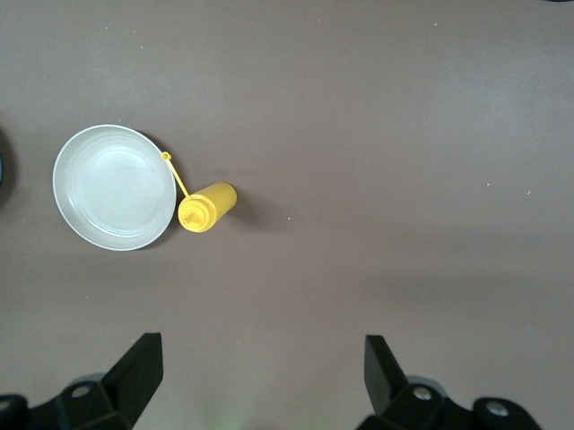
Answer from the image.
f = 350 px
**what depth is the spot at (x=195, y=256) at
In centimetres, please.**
I'd say 57.9 centimetres.

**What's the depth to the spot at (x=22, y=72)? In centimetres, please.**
53.2 centimetres or so.

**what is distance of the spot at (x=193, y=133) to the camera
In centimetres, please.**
Close to 53.7 centimetres.

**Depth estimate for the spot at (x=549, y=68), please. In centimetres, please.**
About 49.3 centimetres from the camera.

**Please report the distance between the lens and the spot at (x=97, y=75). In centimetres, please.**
Estimated at 52.7 centimetres.

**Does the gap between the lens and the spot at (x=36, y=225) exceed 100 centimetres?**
No

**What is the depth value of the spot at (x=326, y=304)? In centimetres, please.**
Close to 58.4 centimetres.

